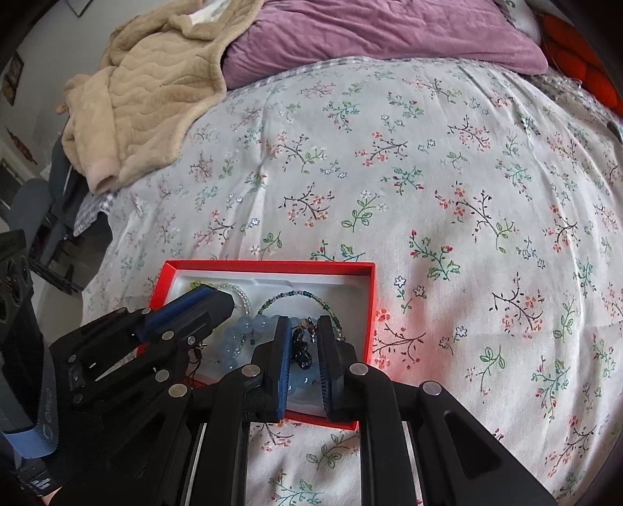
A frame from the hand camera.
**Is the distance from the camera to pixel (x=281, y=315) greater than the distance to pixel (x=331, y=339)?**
Yes.

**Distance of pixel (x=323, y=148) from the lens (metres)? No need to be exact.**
0.26 m.

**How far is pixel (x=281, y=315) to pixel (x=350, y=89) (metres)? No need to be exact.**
0.30 m.

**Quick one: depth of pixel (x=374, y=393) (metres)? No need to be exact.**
0.06 m.

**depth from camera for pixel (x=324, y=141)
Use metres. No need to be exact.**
0.26 m.

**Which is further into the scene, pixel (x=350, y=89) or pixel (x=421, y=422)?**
Pixel (x=350, y=89).

